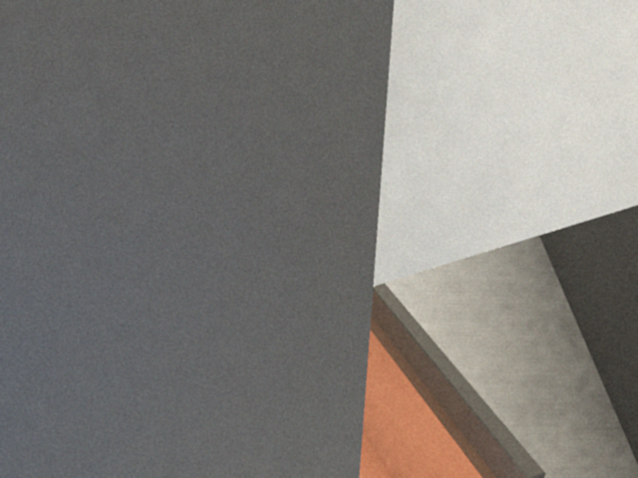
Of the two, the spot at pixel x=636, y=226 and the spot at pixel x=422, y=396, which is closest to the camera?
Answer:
the spot at pixel x=422, y=396
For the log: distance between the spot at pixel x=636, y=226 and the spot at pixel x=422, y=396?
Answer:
26.1 cm
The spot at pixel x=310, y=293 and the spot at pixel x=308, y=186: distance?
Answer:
3.6 cm
